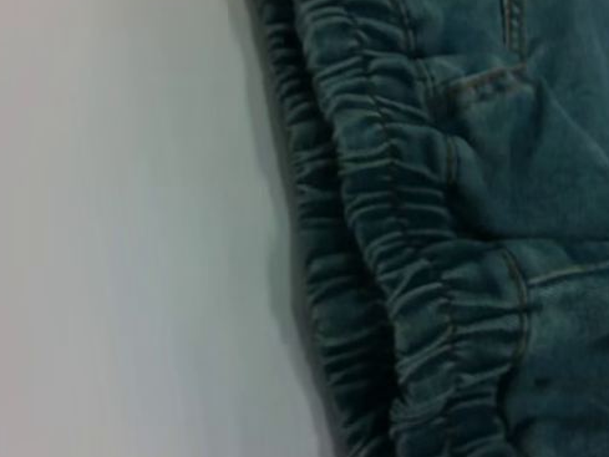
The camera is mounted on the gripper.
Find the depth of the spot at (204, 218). 0.206 m
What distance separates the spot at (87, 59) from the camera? 0.202 m
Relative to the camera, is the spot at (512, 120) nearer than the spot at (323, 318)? Nope
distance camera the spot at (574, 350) 0.237 m
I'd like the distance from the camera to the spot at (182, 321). 0.193 m
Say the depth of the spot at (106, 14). 0.209 m
